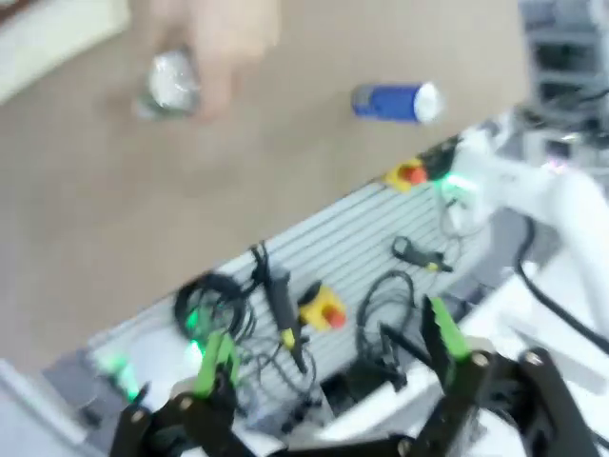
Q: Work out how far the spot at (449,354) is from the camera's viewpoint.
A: 10.3 cm
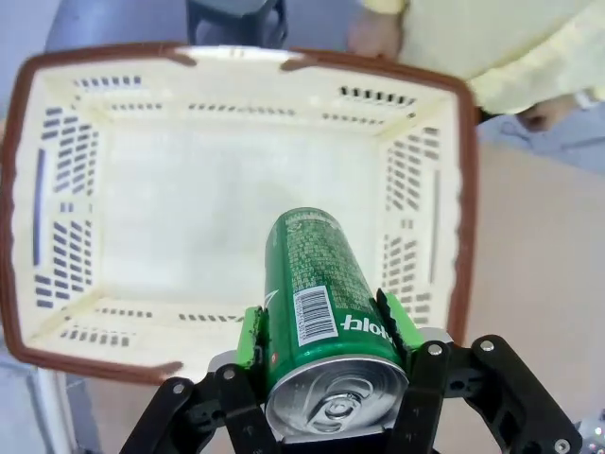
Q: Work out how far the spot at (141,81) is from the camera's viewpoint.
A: 26.2 cm
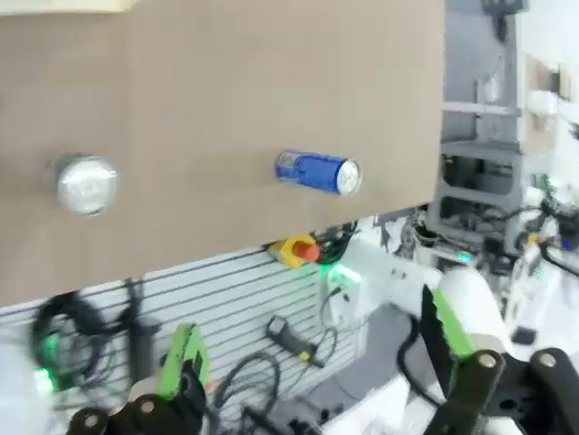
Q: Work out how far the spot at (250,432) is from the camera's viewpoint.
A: 81.4 cm
